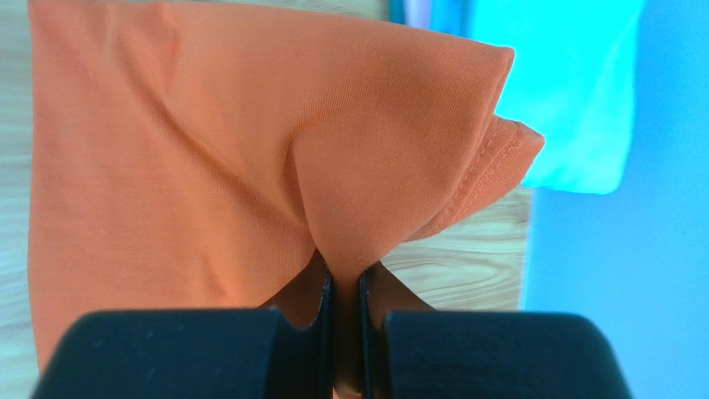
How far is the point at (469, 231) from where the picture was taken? 35 cm.
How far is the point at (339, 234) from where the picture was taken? 11 cm.
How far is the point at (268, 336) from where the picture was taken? 3 cm.
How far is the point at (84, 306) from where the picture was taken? 19 cm.
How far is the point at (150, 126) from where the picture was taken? 18 cm.
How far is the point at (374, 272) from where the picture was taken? 10 cm.
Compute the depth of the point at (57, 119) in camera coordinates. 18 cm.
